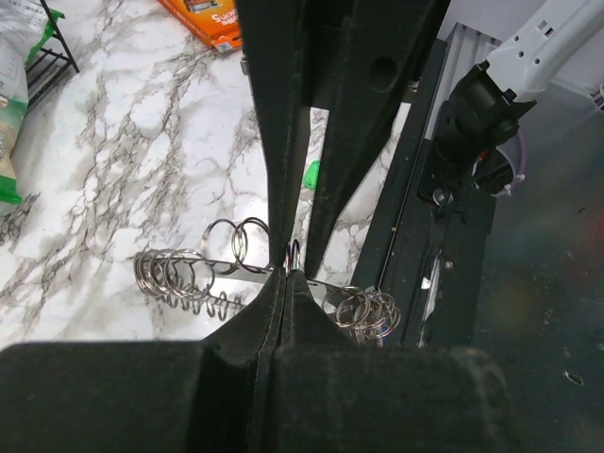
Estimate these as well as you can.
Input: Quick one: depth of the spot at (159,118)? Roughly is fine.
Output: About 50 cm.
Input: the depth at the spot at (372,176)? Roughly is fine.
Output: About 52 cm.
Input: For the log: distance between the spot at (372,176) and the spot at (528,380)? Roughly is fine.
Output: About 32 cm.
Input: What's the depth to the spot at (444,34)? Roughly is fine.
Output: About 69 cm.
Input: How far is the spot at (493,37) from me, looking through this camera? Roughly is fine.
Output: About 68 cm.
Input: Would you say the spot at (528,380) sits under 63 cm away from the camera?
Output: Yep.
